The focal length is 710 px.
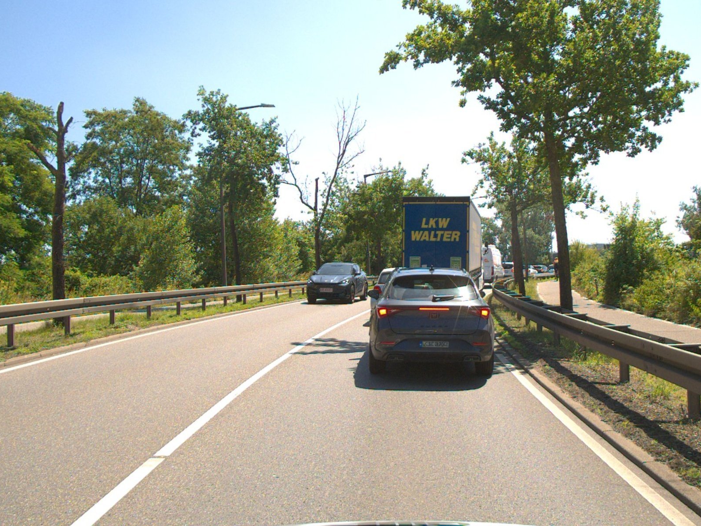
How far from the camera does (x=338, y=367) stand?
415 inches

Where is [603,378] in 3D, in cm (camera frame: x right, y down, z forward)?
(297, 130, 823)

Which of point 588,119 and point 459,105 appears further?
point 459,105

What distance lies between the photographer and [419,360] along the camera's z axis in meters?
8.98

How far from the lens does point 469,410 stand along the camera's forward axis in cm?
738

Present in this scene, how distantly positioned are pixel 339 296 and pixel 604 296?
33.5 feet

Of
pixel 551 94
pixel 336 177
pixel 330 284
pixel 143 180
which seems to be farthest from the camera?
pixel 143 180

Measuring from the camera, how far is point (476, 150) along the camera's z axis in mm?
24328

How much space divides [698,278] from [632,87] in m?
4.98

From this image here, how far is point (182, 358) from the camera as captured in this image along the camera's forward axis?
11.3m

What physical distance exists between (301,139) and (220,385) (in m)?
28.2

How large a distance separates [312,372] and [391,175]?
134ft

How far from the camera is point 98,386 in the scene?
346 inches

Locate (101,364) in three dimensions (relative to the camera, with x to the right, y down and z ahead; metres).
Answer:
(-3.70, 1.45, 10.69)

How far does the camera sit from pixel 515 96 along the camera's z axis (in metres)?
15.4

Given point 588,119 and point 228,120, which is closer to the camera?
point 588,119

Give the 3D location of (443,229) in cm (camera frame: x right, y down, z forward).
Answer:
(352, -121, 2668)

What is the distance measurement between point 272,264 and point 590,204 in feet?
71.9

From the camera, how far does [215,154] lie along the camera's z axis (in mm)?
27949

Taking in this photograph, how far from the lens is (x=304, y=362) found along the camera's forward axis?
10.9m

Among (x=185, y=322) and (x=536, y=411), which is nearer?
(x=536, y=411)

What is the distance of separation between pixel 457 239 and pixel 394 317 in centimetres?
1789

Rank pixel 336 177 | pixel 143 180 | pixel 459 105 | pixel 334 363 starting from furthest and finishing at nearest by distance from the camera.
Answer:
pixel 143 180
pixel 336 177
pixel 459 105
pixel 334 363
